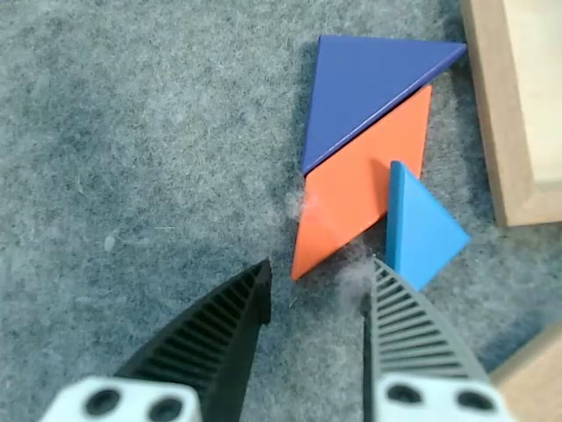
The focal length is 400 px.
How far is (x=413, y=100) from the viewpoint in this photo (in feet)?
0.408

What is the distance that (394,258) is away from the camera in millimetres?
116

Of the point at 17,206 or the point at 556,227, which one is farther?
the point at 17,206

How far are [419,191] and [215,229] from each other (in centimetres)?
7.0

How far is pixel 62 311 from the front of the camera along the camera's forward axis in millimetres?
150

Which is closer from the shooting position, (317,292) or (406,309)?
(406,309)

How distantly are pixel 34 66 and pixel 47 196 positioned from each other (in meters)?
0.054

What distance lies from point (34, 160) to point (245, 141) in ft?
0.283

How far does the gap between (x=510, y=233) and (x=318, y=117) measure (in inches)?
2.78

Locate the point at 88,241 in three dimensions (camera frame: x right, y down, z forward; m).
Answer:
(-0.072, 0.011, 0.150)

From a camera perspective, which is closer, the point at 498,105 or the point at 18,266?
the point at 498,105

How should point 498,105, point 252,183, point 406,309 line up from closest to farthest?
point 406,309 < point 498,105 < point 252,183

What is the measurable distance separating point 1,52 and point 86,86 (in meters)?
0.045

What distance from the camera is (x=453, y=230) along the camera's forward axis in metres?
0.118

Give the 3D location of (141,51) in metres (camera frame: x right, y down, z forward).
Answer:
(-0.053, -0.062, 0.153)

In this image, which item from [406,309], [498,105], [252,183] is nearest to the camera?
[406,309]

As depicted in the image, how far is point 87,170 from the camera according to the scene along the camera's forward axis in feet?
0.503

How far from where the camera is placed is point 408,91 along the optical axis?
125mm

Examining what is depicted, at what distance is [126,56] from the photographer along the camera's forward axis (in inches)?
6.08

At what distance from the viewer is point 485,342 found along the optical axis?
12.3 centimetres

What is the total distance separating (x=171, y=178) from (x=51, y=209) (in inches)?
1.99

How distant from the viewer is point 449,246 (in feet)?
0.386

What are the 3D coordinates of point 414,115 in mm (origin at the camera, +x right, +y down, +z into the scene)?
(42, -30, 124)
